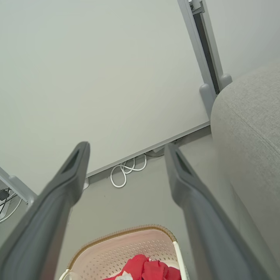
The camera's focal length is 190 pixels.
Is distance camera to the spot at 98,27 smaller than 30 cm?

no

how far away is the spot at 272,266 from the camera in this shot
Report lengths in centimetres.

roughly 41.8 cm

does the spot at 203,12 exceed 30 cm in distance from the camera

yes

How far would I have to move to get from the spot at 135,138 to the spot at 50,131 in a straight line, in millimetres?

roughly 353 mm

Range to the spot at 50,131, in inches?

roughly 29.9 in

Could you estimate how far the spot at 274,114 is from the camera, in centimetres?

roughly 29.1 cm

